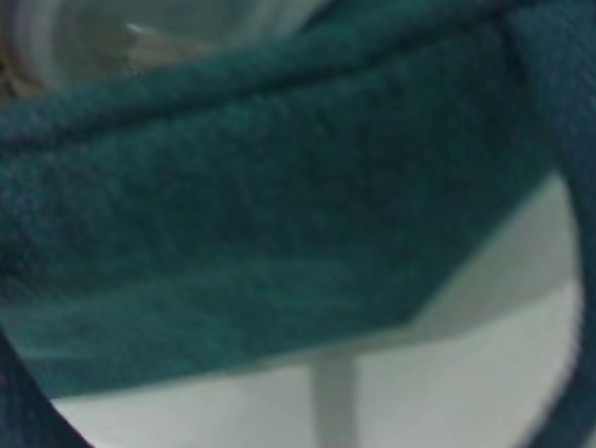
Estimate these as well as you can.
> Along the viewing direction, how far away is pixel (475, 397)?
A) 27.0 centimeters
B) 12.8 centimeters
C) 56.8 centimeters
A
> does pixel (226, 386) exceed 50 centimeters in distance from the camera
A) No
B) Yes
A
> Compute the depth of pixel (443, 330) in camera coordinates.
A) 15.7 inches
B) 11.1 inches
B
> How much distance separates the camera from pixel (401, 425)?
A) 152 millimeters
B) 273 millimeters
B
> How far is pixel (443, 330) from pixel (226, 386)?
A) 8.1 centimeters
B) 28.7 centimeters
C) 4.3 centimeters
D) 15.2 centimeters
A
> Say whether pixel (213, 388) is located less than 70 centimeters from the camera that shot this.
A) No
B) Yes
B
